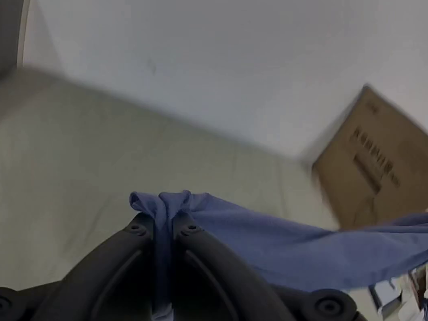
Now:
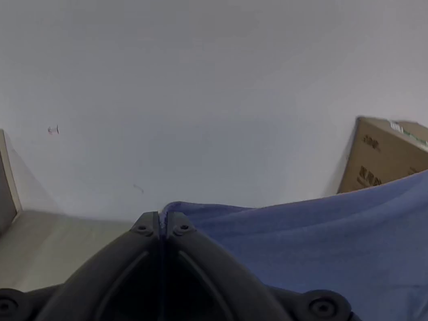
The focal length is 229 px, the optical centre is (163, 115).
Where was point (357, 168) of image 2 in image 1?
[354, 126]
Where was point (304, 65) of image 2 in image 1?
[334, 9]
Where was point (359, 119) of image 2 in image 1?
[366, 86]
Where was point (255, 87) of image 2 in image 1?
[287, 7]
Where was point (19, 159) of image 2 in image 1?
[39, 12]
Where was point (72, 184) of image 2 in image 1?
[85, 46]
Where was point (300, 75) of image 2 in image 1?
[328, 16]
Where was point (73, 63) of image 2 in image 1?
out of view
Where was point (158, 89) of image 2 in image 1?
out of view
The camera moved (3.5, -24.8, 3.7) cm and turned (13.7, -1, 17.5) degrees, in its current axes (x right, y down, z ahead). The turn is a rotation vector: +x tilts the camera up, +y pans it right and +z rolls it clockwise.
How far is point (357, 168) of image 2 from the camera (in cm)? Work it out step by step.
Match in image 1: (354, 126)
Lens distortion: too large to triangulate
Estimated depth ≈ 75.1 cm
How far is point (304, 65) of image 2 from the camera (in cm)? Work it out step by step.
Match in image 1: (334, 9)
Lens distortion: too large to triangulate
Estimated depth ≈ 73.4 cm
